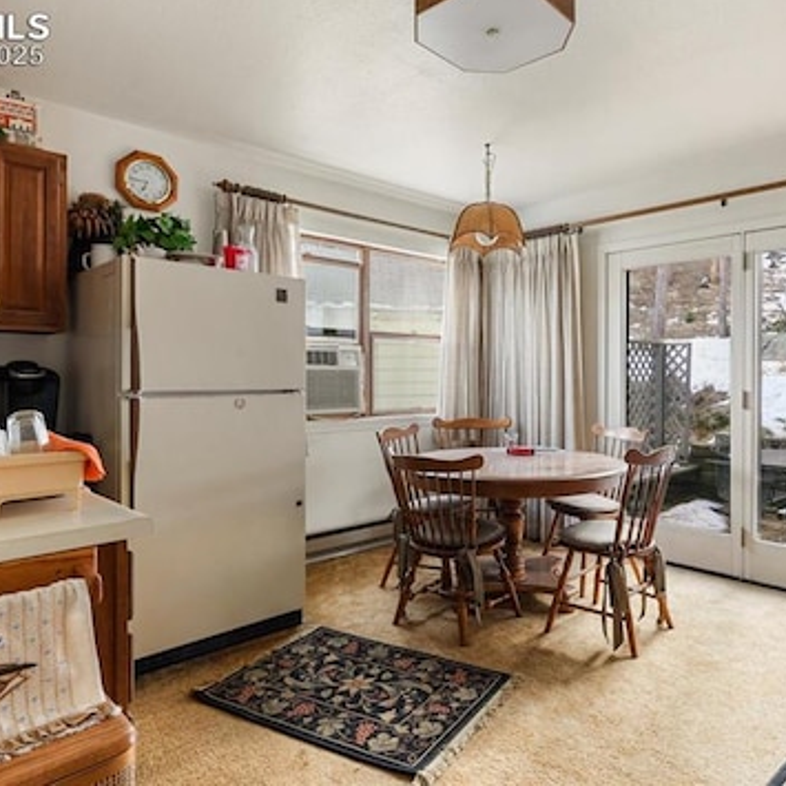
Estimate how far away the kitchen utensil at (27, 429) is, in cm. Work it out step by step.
Edges: (27, 410), (27, 452)
True size ≈ 9.6 cm
Apparent size = 452 - 410 = 42 px
Focal length ≈ 610 px
Distance = focal length * true size / apparent size = 610 * 9.6 / 42 = 139.4 cm
